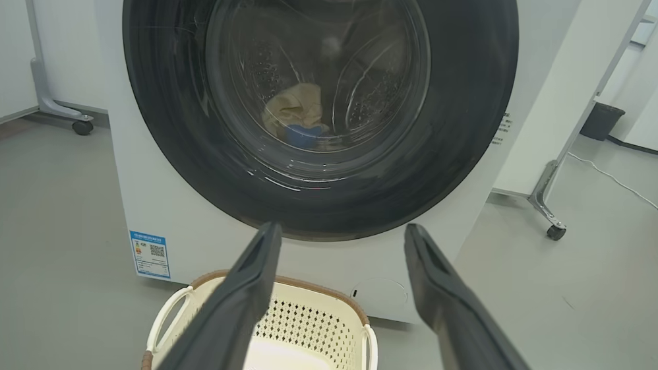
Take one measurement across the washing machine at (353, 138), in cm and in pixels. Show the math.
Real size ~ 58.0 cm
Opposite edges: (112, 138), (512, 138)
Size in the image = 512 - 112 = 400 px
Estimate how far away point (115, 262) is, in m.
0.667
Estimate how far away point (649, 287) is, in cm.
99.2
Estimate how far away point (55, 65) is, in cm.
99.5
